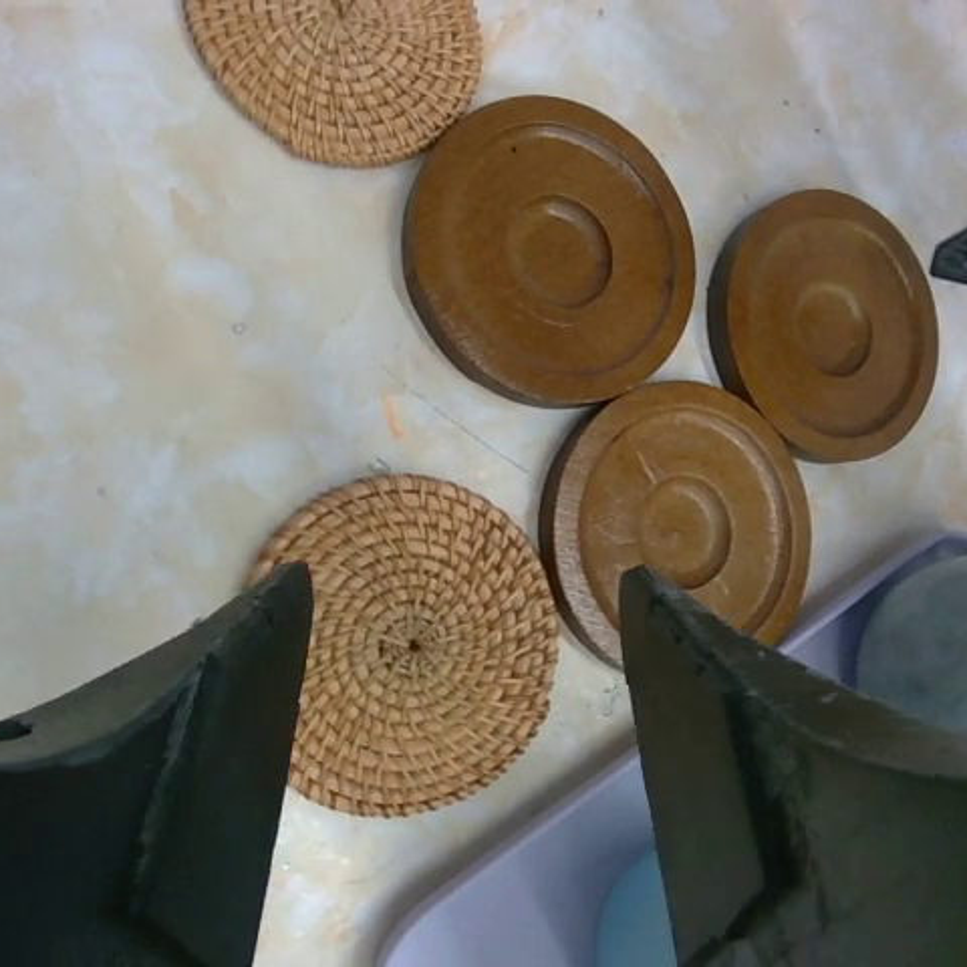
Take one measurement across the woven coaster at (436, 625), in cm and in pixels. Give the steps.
Actual size ≈ 10.7 cm
Edge pixels: (379, 478), (444, 804)
Size in pixels = √((444 − 379)² + (804 − 478)²) = 332 px
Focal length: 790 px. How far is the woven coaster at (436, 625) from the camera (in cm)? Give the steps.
Depth = focal length × actual size / size in pixels = 790 × 10.7 / 332 = 25.5 cm
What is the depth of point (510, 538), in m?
0.26
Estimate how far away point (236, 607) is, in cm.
12.2
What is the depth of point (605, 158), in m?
0.28
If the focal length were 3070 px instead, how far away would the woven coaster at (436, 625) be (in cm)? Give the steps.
Depth = focal length × actual size / size in pixels = 3070 × 10.7 / 332 = 98.9 cm
